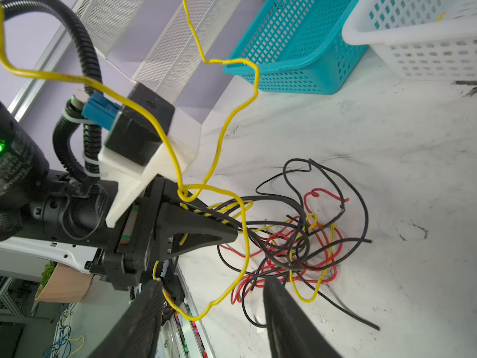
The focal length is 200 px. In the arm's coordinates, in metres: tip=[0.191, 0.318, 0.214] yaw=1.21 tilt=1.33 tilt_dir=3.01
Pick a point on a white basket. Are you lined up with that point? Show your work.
White basket: at (421, 50)
Where the gripper would land if lowered straight down: (345, 334)
Gap right in the picture ≈ 0.184 m
Gap up in the picture ≈ 0.190 m
Picture right, in the arm's axes = (cos(yaw), sin(yaw)) = (cos(1.21), sin(1.21)) = (0.353, 0.936)
Picture up, in the arm's axes = (-sin(yaw), cos(yaw)) = (-0.936, 0.353)
Move = gap right × picture right + gap up × picture up = 0.184 × (0.353, 0.936) + 0.190 × (-0.936, 0.353) = (-0.113, 0.239) m
Target = tip + move = (0.191, 0.318) + (-0.113, 0.239) = (0.078, 0.557) m
Length of the move = √((-0.113)² + 0.239²) = 0.264 m
Lined up (within 0.02 m)? 0.264 ≥ 0.02, so no
